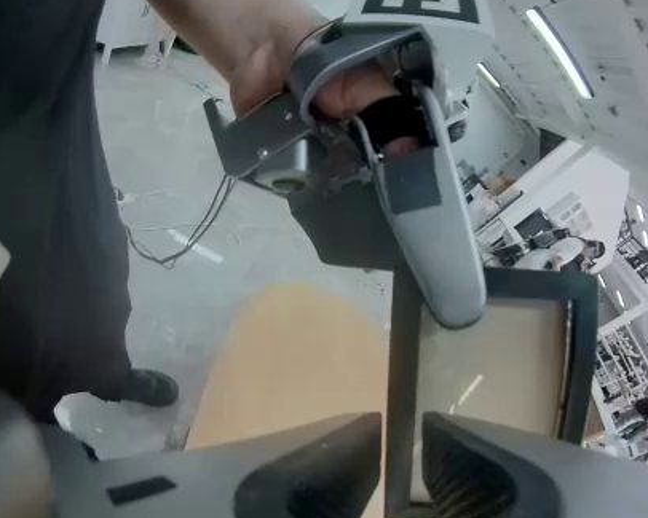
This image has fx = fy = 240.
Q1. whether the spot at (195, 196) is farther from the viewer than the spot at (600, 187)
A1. No

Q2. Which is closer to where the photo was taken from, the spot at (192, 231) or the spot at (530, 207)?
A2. The spot at (192, 231)

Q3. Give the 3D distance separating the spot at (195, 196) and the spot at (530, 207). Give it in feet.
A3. Roughly 14.0 ft

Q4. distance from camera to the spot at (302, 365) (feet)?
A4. Roughly 2.0 ft

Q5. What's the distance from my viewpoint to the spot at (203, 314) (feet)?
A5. Roughly 3.3 ft

